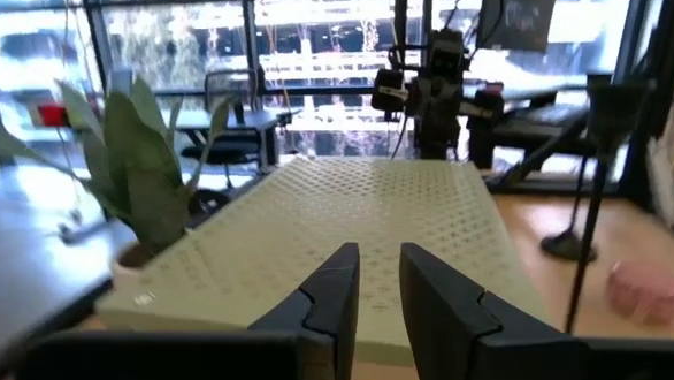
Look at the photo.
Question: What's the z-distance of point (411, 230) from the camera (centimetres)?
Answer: About 26.9 cm

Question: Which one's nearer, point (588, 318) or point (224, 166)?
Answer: Point (588, 318)

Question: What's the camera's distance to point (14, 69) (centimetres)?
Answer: About 414.3 cm

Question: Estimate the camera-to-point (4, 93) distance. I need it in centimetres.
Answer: About 423.3 cm

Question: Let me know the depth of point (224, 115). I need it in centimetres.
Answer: About 35.7 cm

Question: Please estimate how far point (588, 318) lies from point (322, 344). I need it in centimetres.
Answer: About 43.0 cm

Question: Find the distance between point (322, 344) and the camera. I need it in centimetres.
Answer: About 4.6 cm

